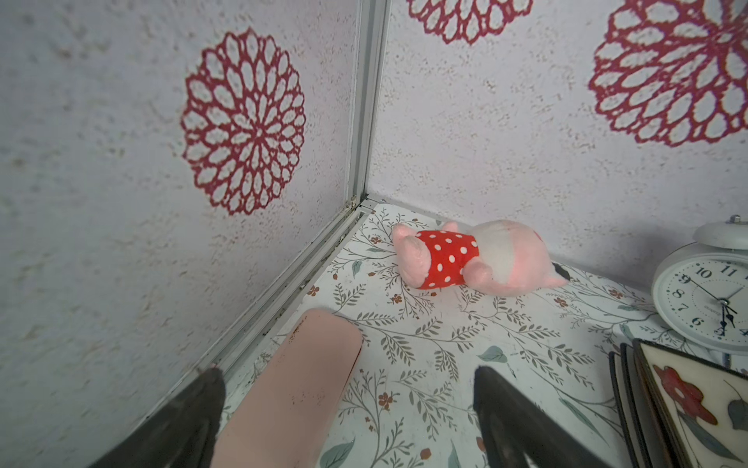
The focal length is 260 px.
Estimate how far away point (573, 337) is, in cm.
30.8
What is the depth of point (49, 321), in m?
0.171
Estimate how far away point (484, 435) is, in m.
0.086
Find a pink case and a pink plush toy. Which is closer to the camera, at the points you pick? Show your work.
Pink case: at (274, 434), depth: about 19.6 cm
Pink plush toy: at (497, 259), depth: about 29.9 cm
Comparison: 19.6 < 29.9
Closer: pink case
